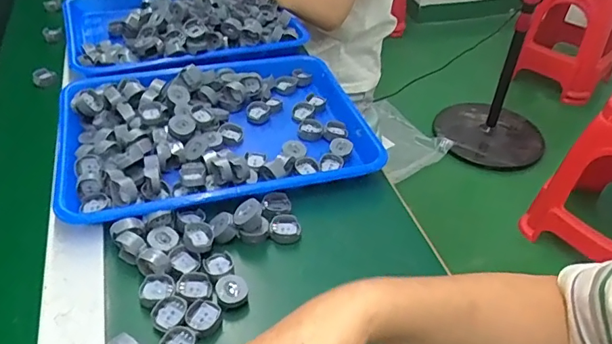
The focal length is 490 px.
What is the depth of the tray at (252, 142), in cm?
57.0
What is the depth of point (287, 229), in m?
0.47
